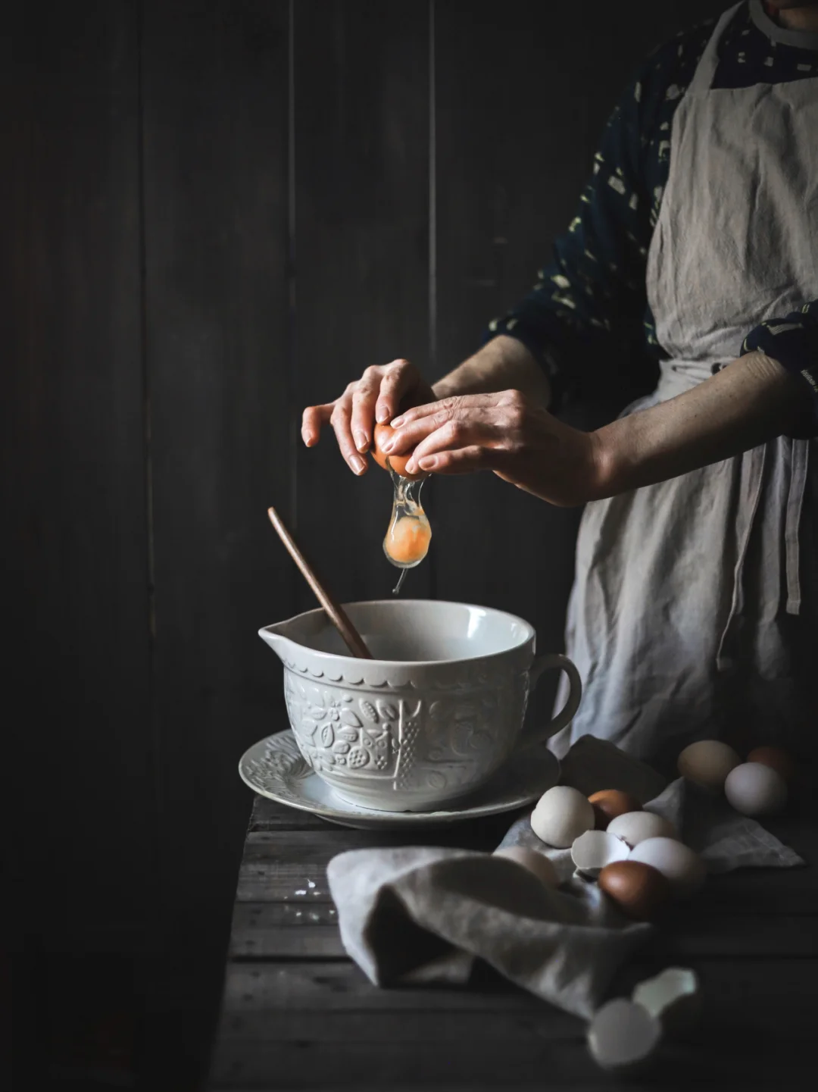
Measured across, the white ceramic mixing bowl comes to 0.220 m.
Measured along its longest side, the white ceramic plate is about 0.247 m.
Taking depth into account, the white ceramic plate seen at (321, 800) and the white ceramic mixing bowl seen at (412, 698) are 0.128 m apart.
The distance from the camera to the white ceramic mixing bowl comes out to 1.134 m.
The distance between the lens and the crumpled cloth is 1.006 m.
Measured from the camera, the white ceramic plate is 1.198 m away.
